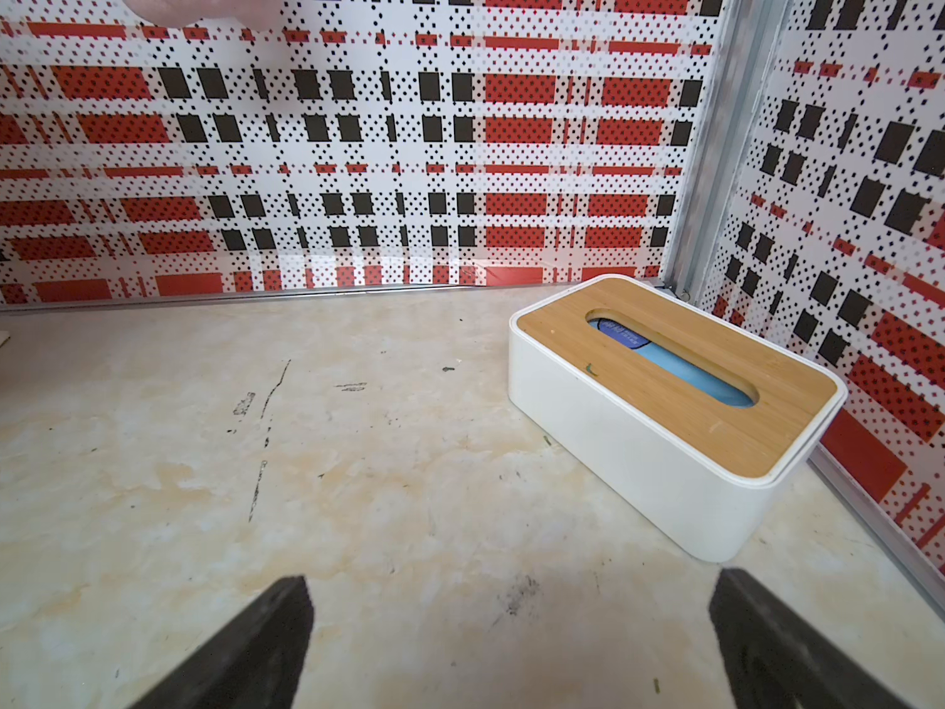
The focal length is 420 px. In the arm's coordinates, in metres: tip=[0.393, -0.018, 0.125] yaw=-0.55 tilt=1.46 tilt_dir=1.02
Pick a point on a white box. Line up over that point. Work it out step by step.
White box: pixel (617, 456)
Spot straight below the gripper: below the picture
Gap right in the picture ≈ 0.062 m
Gap up in the picture ≈ 0.125 m
Picture right, in the arm's axes = (cos(yaw), sin(yaw)) = (cos(-0.55), sin(-0.55)) = (0.853, -0.523)
Picture up, in the arm's axes = (-sin(yaw), cos(yaw)) = (0.523, 0.853)
Move = gap right × picture right + gap up × picture up = 0.062 × (0.853, -0.523) + 0.125 × (0.523, 0.853) = (0.118, 0.074) m
Target = tip + move = (0.393, -0.018) + (0.118, 0.074) = (0.511, 0.056) m
Length of the move = √(0.118² + 0.074²) = 0.139 m
Lined up before moving (within 0.02 m)? 0.139 ≥ 0.02, so no
